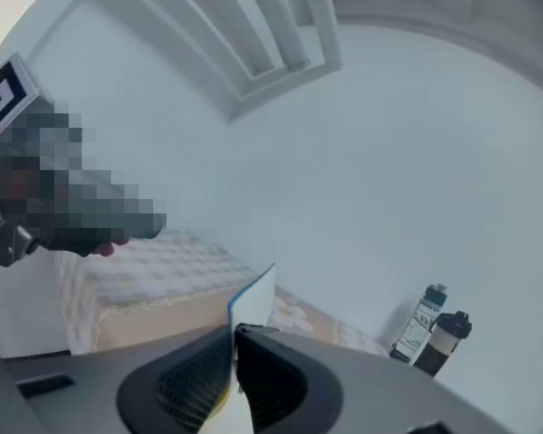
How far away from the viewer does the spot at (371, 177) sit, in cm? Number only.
68.7
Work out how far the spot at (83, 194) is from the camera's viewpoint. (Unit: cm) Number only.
7.3
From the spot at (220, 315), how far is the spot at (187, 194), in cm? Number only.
74.1
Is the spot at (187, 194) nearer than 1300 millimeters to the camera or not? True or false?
true
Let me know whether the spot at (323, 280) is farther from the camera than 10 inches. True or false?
true
